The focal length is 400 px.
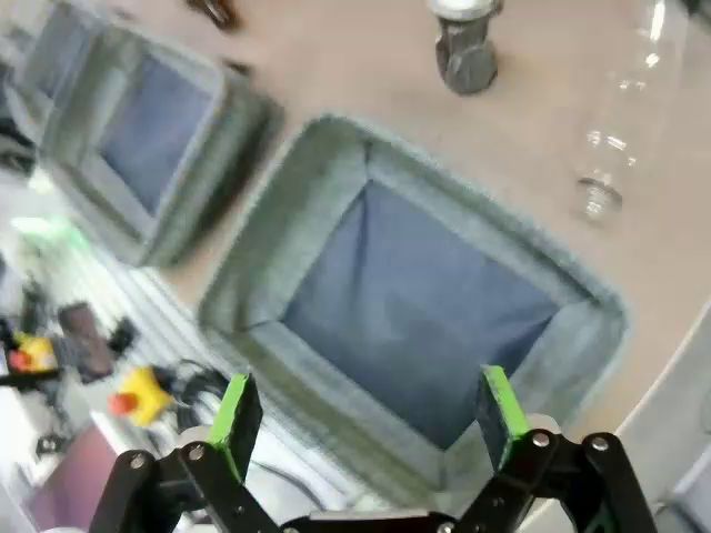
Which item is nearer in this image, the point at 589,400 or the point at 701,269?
the point at 589,400

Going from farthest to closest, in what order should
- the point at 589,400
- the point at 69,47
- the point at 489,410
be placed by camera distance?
the point at 69,47 > the point at 589,400 > the point at 489,410

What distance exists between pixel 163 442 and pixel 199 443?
2.056 feet

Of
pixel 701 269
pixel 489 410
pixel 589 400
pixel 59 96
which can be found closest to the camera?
pixel 489 410

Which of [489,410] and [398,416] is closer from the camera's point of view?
[489,410]

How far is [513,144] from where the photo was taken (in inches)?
12.97

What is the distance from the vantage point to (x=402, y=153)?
289 millimetres

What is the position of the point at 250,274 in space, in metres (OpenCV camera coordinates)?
(-0.097, 0.000, 0.363)

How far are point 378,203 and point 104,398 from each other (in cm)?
64.5

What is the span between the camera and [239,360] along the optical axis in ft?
1.047

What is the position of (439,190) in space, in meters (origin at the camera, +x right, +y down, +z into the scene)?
(0.070, -0.071, 0.331)

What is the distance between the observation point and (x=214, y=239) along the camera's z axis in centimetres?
41.8

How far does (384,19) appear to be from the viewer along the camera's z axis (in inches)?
14.57

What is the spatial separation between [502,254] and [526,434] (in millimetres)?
246

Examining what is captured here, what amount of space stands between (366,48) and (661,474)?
4.504 feet

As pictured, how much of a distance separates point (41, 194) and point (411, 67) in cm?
84.0

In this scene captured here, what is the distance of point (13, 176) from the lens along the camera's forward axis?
64.33 inches

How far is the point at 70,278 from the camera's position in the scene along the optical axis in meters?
0.690

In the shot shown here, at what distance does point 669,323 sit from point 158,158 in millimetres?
579

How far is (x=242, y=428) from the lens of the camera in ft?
0.363

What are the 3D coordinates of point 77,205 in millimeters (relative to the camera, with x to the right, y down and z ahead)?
(-326, -80, 388)

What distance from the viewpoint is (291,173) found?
0.319 meters

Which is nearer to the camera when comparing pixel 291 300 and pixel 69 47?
pixel 291 300
